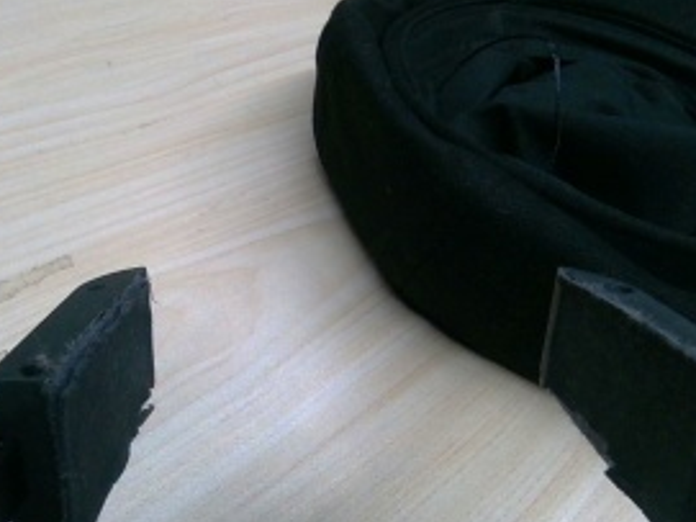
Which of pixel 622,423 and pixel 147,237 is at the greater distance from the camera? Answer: pixel 147,237
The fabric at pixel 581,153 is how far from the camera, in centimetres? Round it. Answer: 20 cm
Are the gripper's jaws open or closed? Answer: The gripper's jaws are open.
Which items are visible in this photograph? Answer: Black fabric item, wood-grain surface, two gripper fingers
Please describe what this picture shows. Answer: The picture shows a black fabric item with a curved edge resting on a light wood-grain surface, with two worn, dark gripper fingers in the foreground.
